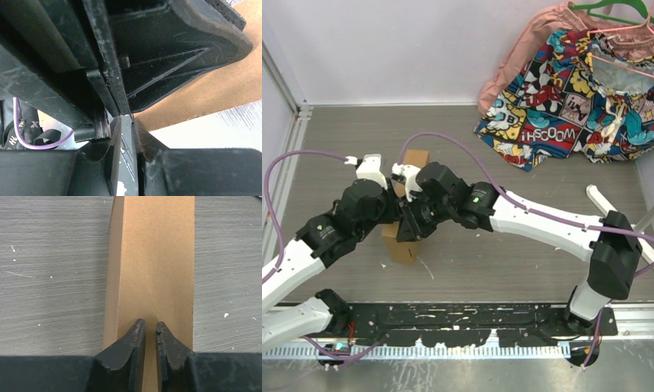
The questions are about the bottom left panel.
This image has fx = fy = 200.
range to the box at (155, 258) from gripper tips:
5.3 cm
